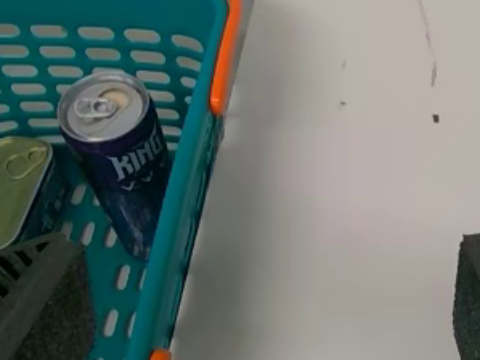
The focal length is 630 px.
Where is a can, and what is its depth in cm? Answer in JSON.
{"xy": [111, 129], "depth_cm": 36.7}
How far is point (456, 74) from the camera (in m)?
0.404
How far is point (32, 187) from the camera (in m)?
0.472
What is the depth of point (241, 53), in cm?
41.8
